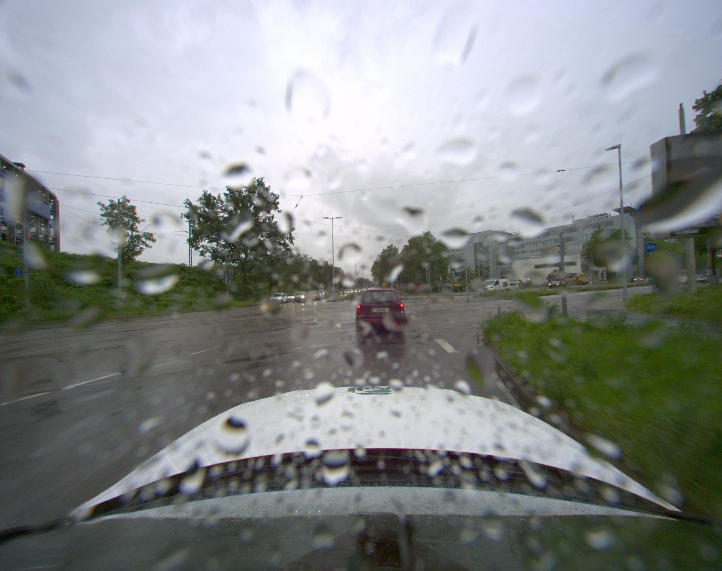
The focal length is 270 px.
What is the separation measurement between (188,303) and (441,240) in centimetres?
5606

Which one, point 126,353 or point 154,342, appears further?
point 154,342

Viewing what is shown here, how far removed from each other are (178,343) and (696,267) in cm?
2392

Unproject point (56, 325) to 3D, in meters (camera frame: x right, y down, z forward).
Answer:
(-21.21, 2.82, 18.50)

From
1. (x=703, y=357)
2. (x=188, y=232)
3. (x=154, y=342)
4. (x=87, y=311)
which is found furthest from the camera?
(x=188, y=232)

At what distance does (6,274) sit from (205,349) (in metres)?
26.2

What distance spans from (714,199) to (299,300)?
3501 cm

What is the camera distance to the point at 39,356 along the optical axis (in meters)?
7.36

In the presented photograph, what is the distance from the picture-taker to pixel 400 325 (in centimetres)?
827

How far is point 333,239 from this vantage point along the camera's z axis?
110ft

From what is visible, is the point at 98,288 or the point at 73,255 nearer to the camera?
the point at 98,288

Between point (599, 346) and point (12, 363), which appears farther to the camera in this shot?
point (12, 363)

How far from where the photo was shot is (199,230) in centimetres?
4092

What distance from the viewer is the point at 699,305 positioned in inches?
362

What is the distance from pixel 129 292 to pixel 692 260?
41344 millimetres

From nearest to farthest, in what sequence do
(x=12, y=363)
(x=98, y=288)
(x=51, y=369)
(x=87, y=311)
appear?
(x=51, y=369) < (x=12, y=363) < (x=87, y=311) < (x=98, y=288)

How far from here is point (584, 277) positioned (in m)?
73.1

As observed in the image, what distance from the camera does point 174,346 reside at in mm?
7935

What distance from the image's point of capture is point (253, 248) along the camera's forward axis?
161 feet

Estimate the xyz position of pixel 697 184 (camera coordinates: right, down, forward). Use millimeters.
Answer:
(9375, -2751, 7630)

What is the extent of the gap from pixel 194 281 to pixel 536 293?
46.1m

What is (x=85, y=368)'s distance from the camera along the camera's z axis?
5784 mm

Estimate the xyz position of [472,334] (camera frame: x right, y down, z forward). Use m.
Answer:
(3.23, 1.51, 8.18)
